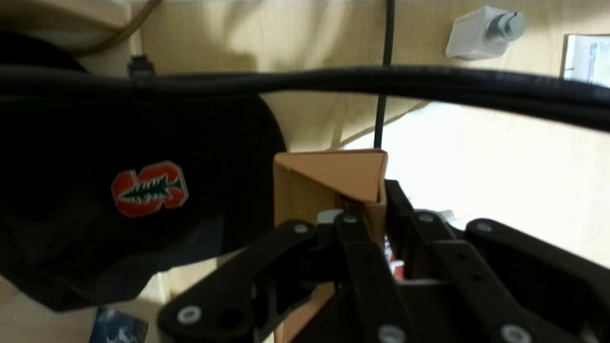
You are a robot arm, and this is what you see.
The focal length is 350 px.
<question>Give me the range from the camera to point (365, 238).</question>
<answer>11.6 cm.</answer>
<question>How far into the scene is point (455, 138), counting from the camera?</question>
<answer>31.3 cm.</answer>
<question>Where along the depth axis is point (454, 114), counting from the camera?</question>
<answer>30.8 cm.</answer>
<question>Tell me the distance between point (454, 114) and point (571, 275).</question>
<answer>23.2 cm.</answer>
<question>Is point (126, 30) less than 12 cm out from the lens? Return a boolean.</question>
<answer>False</answer>
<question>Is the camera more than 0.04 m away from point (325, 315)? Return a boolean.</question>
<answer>True</answer>
